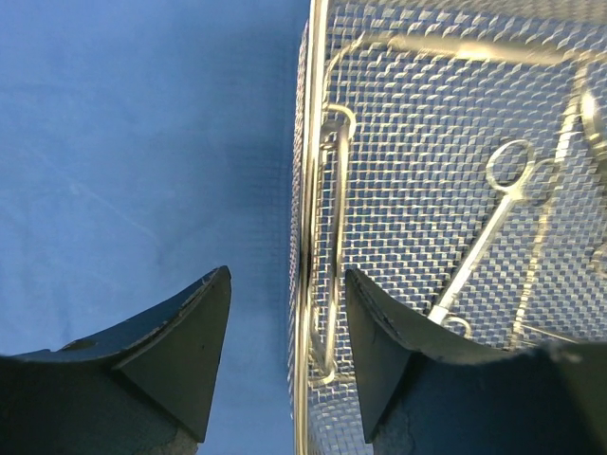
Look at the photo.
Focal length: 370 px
Prompt: What's the spatial distance between the spot at (50, 262) and the spot at (100, 114)?
A. 8.5 centimetres
B. 4.3 centimetres
Response: A

Prompt: Estimate the distance from the camera to the spot at (100, 114).
A. 34.5 centimetres
B. 64.7 centimetres
C. 18.4 centimetres
Response: C

Prompt: How far back from the lens is the spot at (327, 185)?
A. 11.8 centimetres
B. 21.0 centimetres
Response: B

